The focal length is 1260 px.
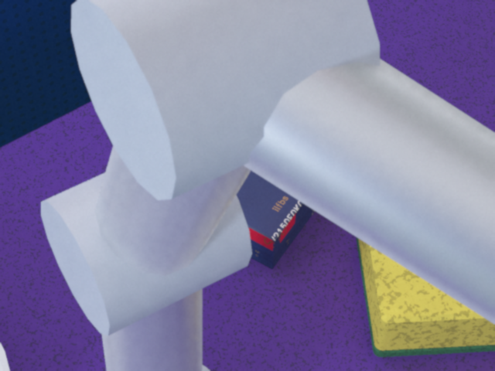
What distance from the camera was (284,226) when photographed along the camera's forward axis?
2.094 feet

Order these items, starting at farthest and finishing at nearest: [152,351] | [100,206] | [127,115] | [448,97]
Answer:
[448,97], [152,351], [100,206], [127,115]

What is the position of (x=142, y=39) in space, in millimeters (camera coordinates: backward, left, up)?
(-276, 23, 32)

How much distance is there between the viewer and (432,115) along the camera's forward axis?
0.296m

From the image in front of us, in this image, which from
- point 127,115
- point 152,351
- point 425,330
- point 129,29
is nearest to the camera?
point 129,29

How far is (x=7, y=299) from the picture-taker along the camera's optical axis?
0.641 meters

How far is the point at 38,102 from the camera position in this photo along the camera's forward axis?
1.020 m

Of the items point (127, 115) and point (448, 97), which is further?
point (448, 97)

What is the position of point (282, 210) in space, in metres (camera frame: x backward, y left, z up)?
(-0.644, -0.018, -0.013)

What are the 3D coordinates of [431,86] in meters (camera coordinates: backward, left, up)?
(-0.733, -0.107, 0.058)

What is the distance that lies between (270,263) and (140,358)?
0.179 m

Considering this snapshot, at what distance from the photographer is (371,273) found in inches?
24.49

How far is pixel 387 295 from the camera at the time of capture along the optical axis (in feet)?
1.986

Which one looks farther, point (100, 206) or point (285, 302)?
point (285, 302)

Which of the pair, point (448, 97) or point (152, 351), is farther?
point (448, 97)

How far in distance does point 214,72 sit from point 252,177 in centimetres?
37.7

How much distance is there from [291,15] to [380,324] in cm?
33.9

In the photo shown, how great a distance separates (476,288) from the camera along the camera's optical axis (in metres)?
0.300

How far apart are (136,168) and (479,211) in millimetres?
84

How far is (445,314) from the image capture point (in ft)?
1.969

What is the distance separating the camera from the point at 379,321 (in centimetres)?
60.5

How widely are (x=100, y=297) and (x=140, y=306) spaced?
0.053ft

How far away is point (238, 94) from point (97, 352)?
36.5 centimetres
